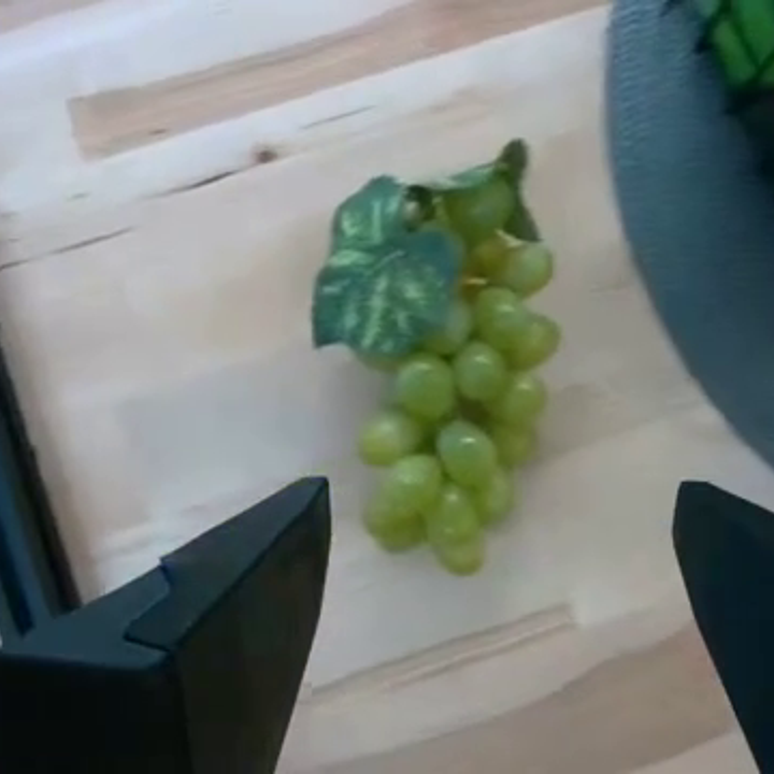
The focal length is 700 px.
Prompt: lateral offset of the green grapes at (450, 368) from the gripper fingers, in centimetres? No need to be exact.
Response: left by 1 centimetre

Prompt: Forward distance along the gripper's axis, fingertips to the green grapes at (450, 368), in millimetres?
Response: 105 millimetres

